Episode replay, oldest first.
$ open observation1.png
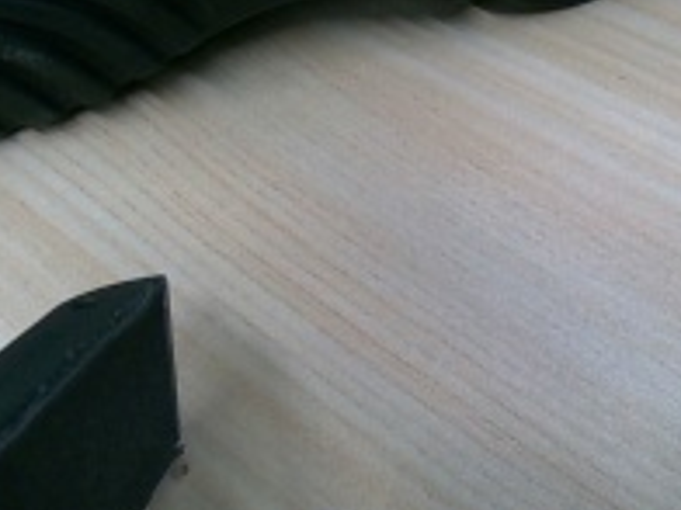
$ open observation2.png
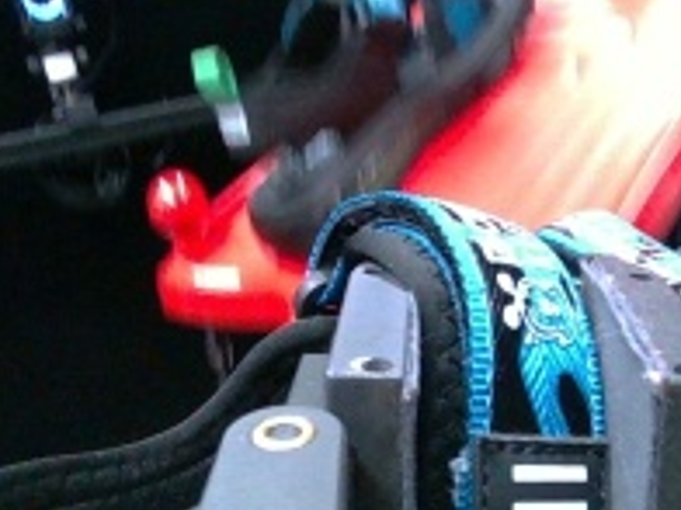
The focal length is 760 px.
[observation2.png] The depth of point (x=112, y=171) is 128.8 cm.
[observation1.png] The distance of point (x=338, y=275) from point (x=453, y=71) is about 4.3 cm.
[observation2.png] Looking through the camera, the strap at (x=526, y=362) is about 8.9 cm away.
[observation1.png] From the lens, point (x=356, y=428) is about 10.2 cm away.
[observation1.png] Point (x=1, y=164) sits 12.9 cm from the camera.
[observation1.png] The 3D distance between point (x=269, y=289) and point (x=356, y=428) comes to 2.5 cm.
